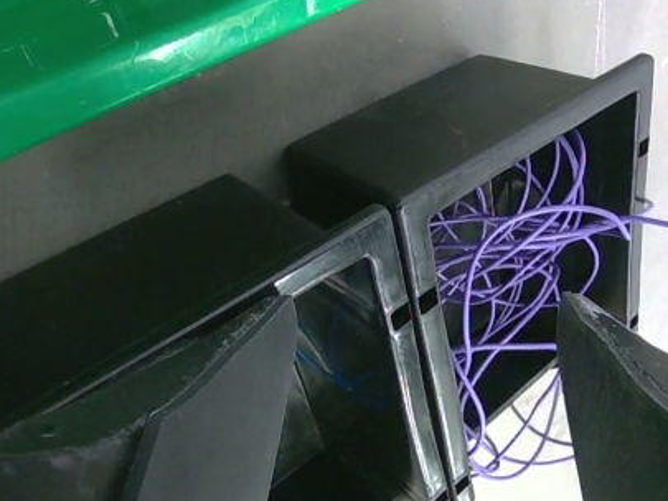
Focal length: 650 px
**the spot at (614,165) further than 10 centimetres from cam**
yes

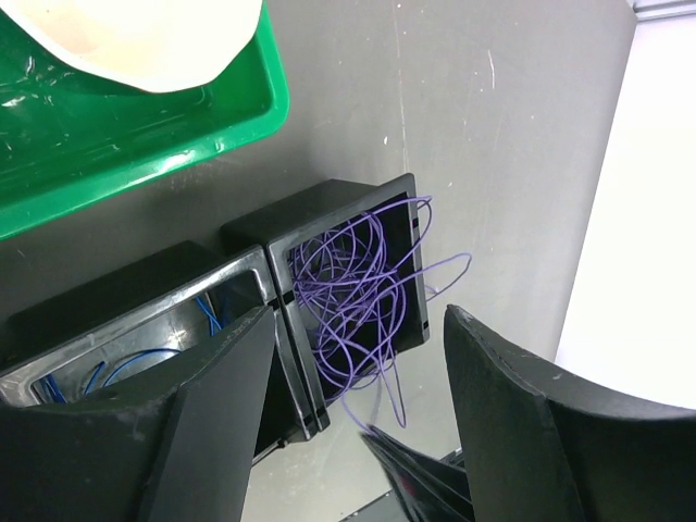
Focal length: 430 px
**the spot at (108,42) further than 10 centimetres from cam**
yes

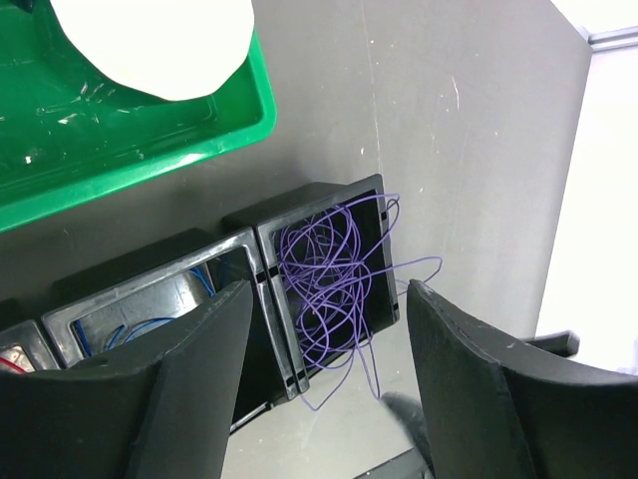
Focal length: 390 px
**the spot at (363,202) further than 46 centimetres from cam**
no

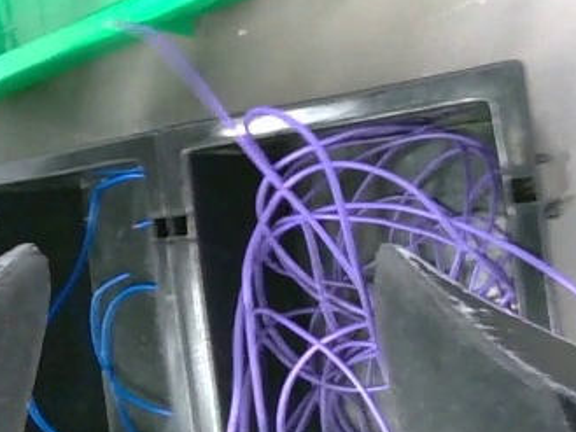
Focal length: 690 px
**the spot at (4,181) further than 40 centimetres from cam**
no

